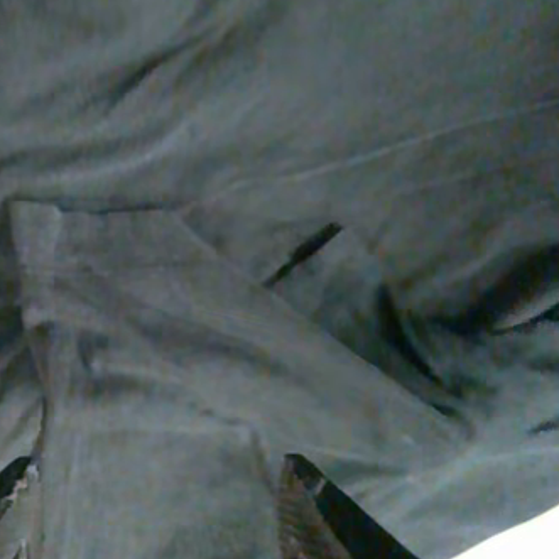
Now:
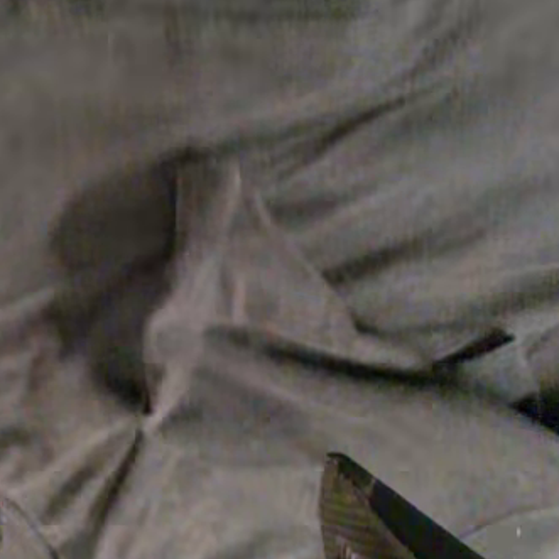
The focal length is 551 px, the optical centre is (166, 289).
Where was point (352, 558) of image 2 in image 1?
on the gripper
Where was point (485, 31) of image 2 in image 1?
out of view
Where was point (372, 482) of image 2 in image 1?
on the gripper
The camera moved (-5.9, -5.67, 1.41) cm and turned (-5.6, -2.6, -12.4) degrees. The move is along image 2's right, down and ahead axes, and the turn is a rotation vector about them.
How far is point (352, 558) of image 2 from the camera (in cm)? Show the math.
Same point in image 1: it moves with the camera, so can't triangulate
Depth by eye ≈ 8.1 cm
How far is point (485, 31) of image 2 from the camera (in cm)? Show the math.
Same point in image 1: out of view, so can't triangulate
Depth by eye ≈ 16.0 cm
